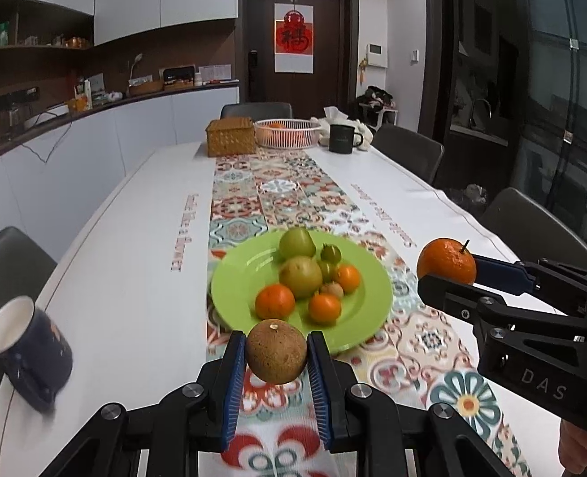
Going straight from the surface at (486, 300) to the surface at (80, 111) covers 183.2 cm.
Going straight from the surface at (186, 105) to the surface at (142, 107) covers 31.5 cm.
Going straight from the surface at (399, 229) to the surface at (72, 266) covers 59.1 cm.
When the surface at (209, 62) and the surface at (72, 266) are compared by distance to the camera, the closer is the surface at (72, 266).
